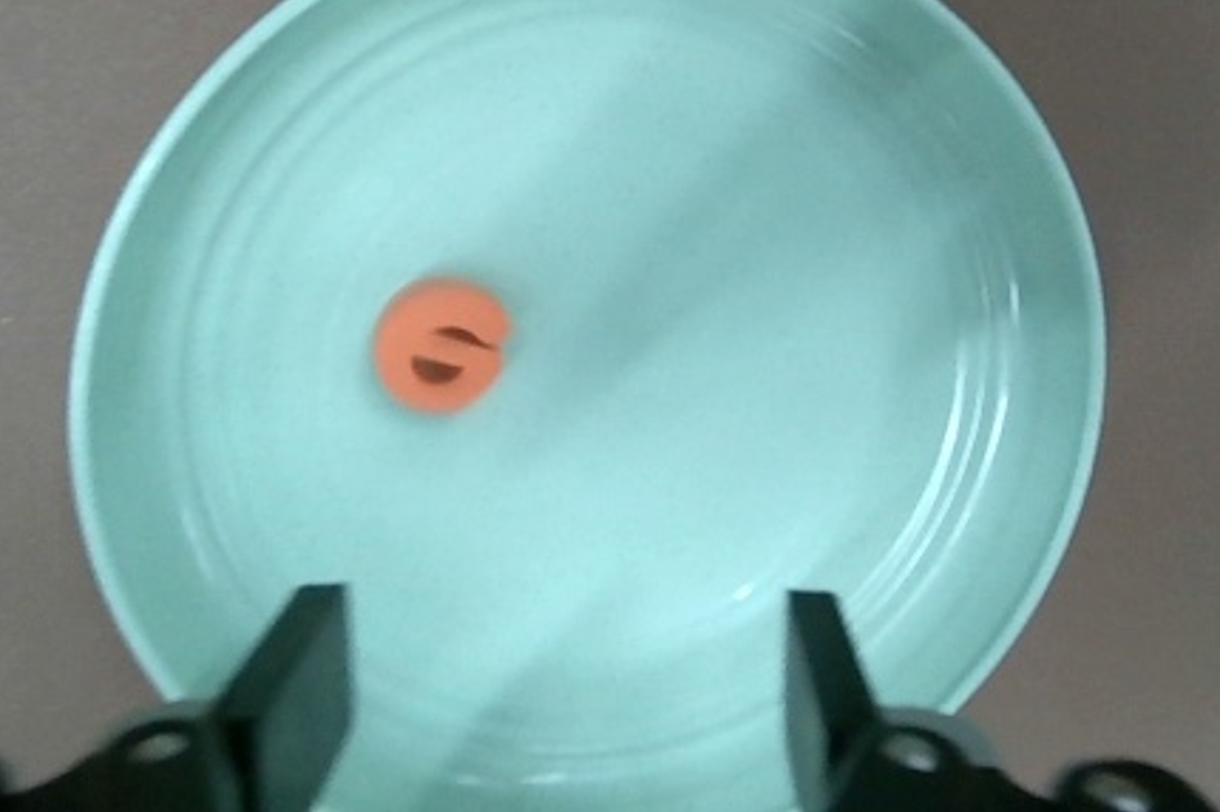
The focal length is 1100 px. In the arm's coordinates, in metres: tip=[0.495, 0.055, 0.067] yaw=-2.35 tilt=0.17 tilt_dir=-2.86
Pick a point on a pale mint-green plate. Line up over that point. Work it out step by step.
Pale mint-green plate: pixel (767, 211)
Where the gripper would land: (543, 469)
Error right in the picture ≈ 0.047 m
Error up in the picture ≈ 0.052 m
Picture right, in the arm's axes = (cos(yaw), sin(yaw)) = (cos(-2.35), sin(-2.35)) = (-0.703, -0.711)
Picture up, in the arm's axes = (-sin(yaw), cos(yaw)) = (0.711, -0.703)
Move = error right × picture right + error up × picture up = 0.047 × (-0.703, -0.711) + 0.052 × (0.711, -0.703) = (0.004, -0.070) m
New position = tip + move = (0.495, 0.055) + (0.004, -0.070) = (0.499, -0.015) m
Length of the move = √(0.004² + (-0.070)²) = 0.070 m
Lined up to begin with (within 0.02 m)? 0.070 ≥ 0.02, so no
